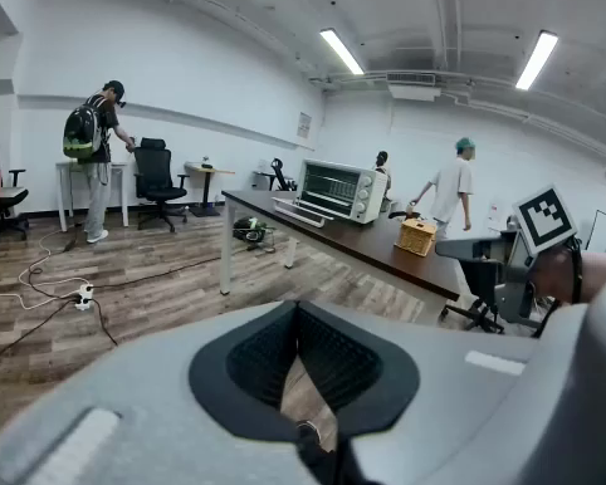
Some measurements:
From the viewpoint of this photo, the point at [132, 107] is 1.5 m away.
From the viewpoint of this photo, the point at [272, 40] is 2.1 m away.
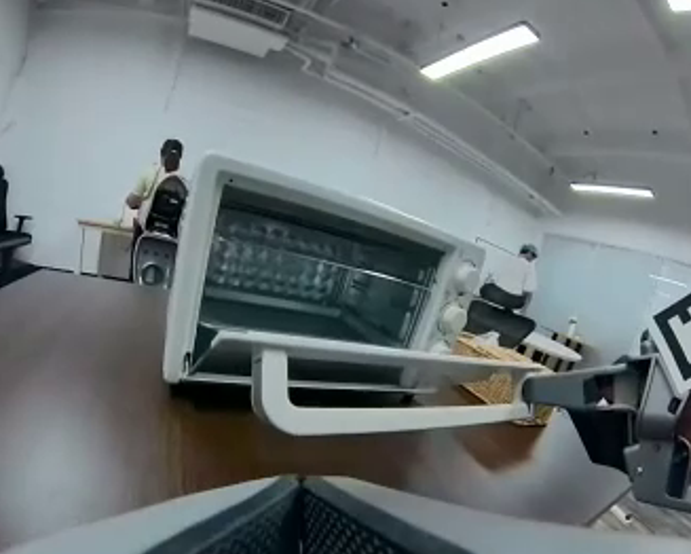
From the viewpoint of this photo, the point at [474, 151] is 4.4 m away.
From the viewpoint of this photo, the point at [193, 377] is 0.3 m away.
